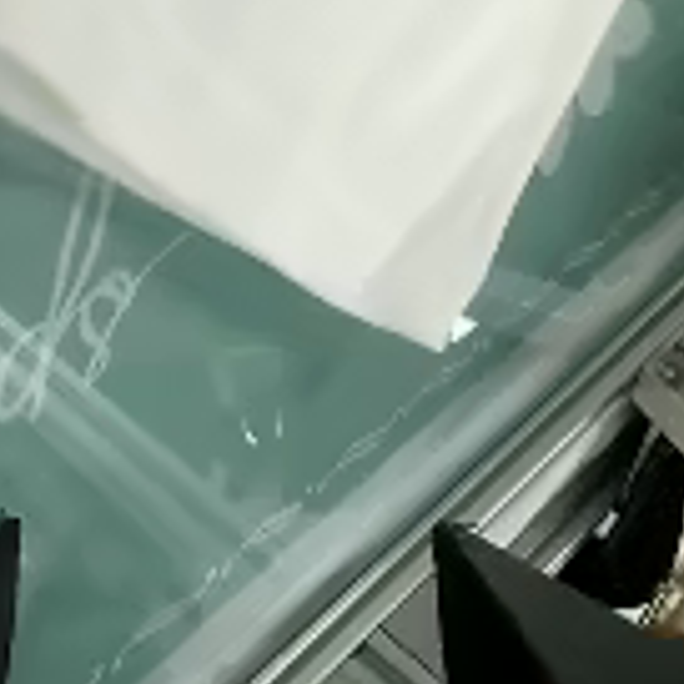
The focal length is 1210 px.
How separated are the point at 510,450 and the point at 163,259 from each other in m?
0.247

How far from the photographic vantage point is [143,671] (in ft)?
0.982

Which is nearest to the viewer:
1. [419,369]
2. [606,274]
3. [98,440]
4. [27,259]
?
[27,259]

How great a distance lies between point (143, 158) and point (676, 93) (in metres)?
0.229

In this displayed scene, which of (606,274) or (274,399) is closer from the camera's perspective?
(274,399)

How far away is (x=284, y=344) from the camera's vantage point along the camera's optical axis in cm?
25.9

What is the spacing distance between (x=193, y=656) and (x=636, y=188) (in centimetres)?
20.1

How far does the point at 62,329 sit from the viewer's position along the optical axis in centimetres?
19.3

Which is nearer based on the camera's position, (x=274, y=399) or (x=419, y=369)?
(x=274, y=399)

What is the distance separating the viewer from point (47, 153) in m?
0.168

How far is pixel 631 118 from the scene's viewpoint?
1.151ft

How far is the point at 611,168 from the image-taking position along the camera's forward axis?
362 millimetres

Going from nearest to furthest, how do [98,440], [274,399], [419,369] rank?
1. [98,440]
2. [274,399]
3. [419,369]

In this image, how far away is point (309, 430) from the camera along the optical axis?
0.296m

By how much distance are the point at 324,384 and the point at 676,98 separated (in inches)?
6.20

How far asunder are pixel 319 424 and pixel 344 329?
0.032 metres

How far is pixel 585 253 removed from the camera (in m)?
0.389

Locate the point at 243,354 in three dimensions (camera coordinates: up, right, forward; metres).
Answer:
(-0.003, -0.020, 0.247)

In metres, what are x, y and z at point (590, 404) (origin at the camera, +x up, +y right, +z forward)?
(-0.023, 0.091, 0.453)

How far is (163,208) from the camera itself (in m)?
0.198

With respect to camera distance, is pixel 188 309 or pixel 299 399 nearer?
pixel 188 309

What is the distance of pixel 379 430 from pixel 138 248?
0.150 meters

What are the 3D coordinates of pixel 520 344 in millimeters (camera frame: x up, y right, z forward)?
(-1, 57, 392)
